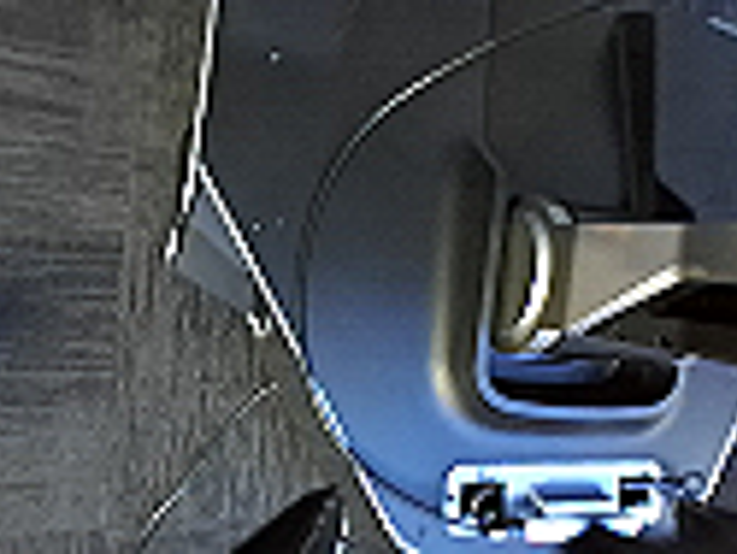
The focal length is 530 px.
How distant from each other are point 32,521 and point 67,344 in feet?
0.699

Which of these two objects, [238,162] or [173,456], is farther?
[173,456]

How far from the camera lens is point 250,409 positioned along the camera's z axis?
69.5cm

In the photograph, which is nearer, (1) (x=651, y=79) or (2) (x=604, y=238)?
(2) (x=604, y=238)

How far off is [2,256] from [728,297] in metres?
0.700

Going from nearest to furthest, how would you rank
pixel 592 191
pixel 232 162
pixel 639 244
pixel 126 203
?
pixel 639 244, pixel 232 162, pixel 592 191, pixel 126 203

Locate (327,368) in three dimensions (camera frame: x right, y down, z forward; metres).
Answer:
(-0.030, 0.069, 0.401)

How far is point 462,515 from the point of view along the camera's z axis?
0.417 m

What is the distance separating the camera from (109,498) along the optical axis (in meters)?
0.660

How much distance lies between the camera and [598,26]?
560mm

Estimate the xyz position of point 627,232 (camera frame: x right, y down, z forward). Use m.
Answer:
(0.154, -0.026, 0.302)

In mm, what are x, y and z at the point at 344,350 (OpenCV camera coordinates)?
(-17, 56, 405)

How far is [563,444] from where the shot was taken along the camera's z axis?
44.5 cm

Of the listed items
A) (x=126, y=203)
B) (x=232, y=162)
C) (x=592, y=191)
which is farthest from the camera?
(x=126, y=203)

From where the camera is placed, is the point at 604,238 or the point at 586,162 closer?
the point at 604,238

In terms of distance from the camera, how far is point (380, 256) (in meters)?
0.420

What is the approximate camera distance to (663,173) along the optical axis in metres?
0.507

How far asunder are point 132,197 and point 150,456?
31.7cm

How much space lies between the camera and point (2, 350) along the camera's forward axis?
628 millimetres

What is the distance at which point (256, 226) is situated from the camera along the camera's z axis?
399 millimetres

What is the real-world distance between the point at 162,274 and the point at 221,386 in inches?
6.19

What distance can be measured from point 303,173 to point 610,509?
0.393 metres

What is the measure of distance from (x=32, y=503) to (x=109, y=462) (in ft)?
0.300
